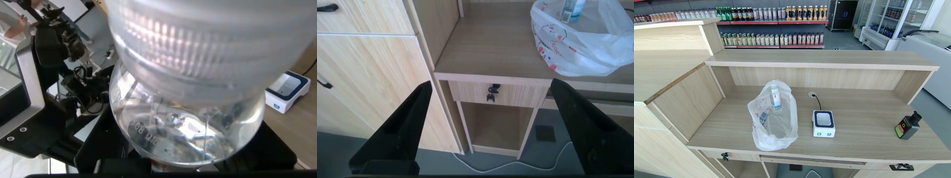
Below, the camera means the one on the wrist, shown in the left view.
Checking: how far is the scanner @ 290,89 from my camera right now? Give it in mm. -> 481 millimetres.
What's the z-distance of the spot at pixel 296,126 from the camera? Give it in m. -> 0.479 metres.
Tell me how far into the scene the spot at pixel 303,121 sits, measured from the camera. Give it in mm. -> 480 millimetres.
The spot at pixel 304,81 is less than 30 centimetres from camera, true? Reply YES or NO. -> NO.
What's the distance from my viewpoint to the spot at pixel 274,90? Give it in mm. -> 501 millimetres.
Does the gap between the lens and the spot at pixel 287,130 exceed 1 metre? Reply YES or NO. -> NO.
